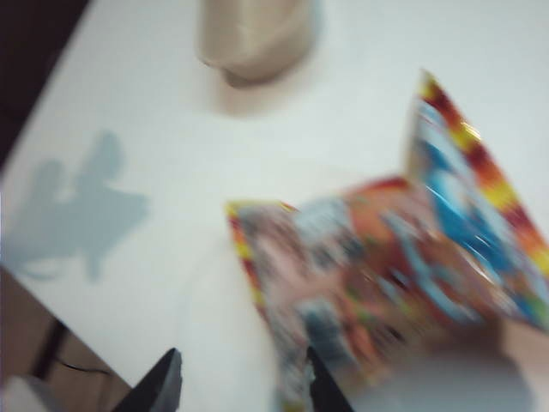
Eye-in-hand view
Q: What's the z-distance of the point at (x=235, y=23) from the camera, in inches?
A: about 15.8 in
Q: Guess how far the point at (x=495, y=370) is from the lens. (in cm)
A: about 20.7 cm
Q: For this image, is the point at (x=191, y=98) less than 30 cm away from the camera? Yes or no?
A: no
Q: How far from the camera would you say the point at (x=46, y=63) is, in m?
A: about 2.327 m
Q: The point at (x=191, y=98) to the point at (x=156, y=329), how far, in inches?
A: about 9.3 in
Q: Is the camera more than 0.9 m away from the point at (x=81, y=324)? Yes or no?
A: no
